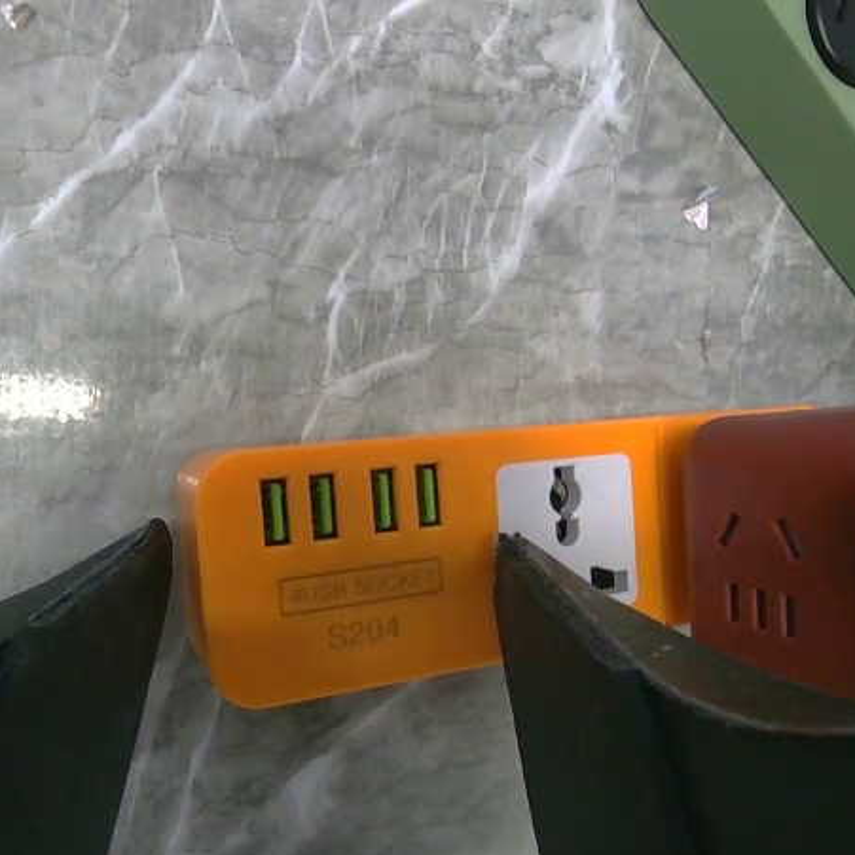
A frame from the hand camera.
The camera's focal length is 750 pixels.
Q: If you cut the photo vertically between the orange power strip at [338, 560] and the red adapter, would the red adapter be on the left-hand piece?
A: no
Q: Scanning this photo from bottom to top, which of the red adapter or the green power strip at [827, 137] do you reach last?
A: the green power strip
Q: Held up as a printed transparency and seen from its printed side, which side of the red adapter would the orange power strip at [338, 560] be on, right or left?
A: left
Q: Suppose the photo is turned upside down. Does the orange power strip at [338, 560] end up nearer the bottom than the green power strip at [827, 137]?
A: no
